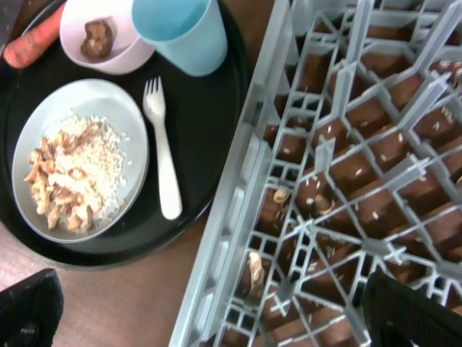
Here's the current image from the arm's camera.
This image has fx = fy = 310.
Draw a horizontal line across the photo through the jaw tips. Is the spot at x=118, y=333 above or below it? The spot at x=118, y=333 appears below the jaw tips in the photo.
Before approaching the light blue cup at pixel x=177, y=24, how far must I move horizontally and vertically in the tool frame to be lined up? To line the gripper up with the light blue cup at pixel x=177, y=24 in its own frame, it should move 33 millimeters to the left and 77 millimeters up.
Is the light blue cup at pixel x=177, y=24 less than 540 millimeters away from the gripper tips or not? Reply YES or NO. YES
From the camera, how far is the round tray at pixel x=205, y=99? 334 millimeters.
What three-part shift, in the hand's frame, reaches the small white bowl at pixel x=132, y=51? You'd move 81 millimeters to the left, 51 millimeters up and 275 millimeters forward.
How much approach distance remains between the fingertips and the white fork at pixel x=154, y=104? The white fork at pixel x=154, y=104: 268 millimeters.
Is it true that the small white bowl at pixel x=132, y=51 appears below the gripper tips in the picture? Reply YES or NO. NO.
